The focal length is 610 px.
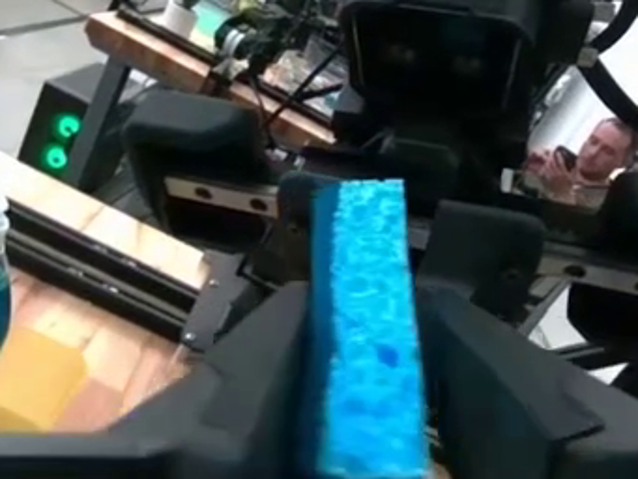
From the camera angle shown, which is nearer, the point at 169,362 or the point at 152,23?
the point at 169,362

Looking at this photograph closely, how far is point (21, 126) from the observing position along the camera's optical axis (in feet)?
9.095

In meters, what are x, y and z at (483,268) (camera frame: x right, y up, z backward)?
(0.044, -0.008, -0.162)

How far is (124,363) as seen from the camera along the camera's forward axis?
0.545m

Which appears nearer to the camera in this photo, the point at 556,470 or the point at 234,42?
the point at 556,470

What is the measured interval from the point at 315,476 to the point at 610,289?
0.132 m

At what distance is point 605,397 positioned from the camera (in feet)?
0.219

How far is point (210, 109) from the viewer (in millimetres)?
190

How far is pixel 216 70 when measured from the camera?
160.8 cm

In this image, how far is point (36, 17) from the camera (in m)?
4.089

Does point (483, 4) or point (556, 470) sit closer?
point (556, 470)

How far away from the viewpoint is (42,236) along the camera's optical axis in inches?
24.48

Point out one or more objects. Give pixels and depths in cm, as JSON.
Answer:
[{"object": "sponge", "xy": [369, 319], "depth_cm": 9.2}]

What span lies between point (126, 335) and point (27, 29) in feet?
12.893

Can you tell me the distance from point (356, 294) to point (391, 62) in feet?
0.321

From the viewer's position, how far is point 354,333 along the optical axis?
9.0cm

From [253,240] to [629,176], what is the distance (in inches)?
5.01

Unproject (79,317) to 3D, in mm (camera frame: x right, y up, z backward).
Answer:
(-222, -72, -566)
